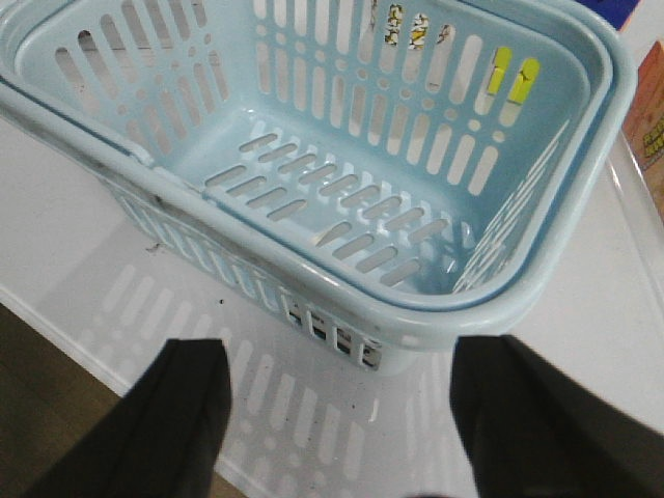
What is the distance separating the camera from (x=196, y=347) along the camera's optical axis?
107mm

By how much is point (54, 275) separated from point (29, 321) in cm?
3.8

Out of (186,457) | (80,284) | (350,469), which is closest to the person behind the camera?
(186,457)

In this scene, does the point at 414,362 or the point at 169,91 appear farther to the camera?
the point at 169,91

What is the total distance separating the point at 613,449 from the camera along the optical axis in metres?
0.07

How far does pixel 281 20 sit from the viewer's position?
40.8 centimetres

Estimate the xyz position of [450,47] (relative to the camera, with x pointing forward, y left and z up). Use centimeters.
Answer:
(33.8, -8.0, 12.5)

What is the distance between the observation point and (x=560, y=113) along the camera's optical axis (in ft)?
1.00

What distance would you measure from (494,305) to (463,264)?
8.53 inches

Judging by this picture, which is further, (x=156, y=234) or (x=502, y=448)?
(x=156, y=234)

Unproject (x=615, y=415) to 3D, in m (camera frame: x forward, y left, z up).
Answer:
(0.080, -0.045, -0.028)

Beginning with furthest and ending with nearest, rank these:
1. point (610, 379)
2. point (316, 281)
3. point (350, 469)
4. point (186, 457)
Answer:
point (610, 379) → point (350, 469) → point (316, 281) → point (186, 457)

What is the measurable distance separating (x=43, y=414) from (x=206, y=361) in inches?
48.37

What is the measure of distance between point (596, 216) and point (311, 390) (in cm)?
28.7

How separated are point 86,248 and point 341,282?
29.5 cm

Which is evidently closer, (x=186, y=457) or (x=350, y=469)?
(x=186, y=457)

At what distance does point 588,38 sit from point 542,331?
0.690 feet

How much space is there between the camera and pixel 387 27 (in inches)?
13.92

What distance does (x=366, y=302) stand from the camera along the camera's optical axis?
19.4cm

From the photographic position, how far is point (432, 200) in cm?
43.8

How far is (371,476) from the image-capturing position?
13.22 inches

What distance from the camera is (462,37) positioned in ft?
1.08

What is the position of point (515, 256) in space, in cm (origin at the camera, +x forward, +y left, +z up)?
(20.8, -7.6, -0.8)
